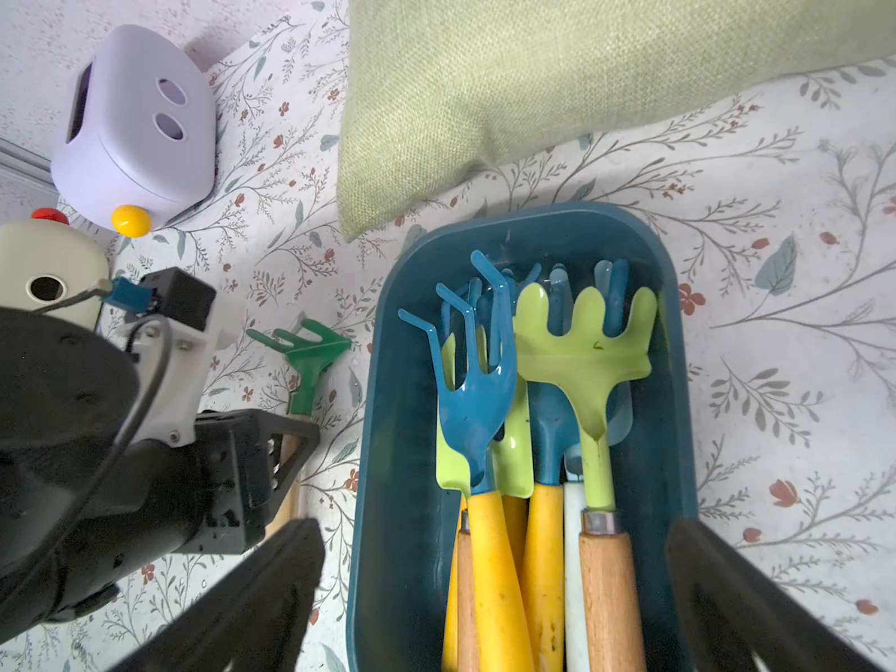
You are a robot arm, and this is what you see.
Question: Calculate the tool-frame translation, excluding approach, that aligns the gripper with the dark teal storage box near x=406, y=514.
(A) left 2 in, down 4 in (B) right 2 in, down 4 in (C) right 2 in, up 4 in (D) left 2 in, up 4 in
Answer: A

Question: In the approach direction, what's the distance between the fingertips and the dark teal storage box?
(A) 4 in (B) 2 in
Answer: A

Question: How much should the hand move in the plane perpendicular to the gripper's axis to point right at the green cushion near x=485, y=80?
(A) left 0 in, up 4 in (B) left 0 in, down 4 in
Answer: A

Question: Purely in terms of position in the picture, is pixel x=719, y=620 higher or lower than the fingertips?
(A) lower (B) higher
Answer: A

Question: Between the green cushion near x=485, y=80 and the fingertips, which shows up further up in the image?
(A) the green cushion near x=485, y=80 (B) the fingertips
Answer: A

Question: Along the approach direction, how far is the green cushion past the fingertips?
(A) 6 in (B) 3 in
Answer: A

